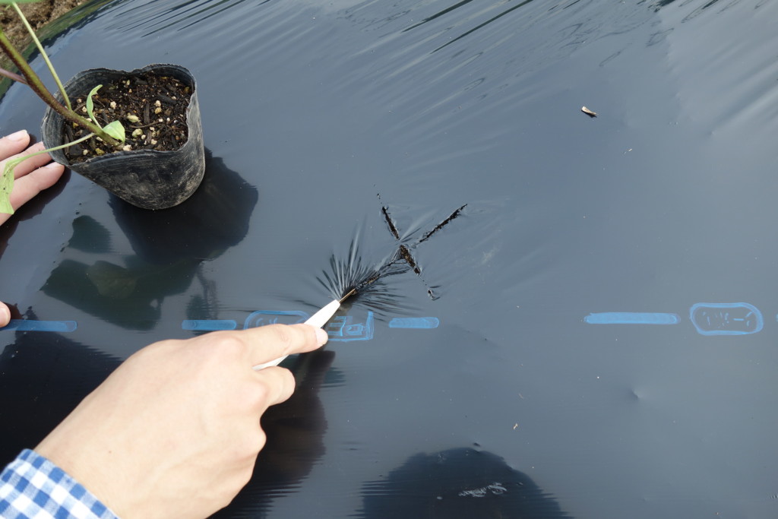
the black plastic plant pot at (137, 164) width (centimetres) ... 8.8
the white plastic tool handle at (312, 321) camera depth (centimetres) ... 34.1
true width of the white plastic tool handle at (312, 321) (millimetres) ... 9
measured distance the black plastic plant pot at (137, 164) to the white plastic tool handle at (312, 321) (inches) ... 5.4
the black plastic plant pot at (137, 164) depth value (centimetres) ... 33.2
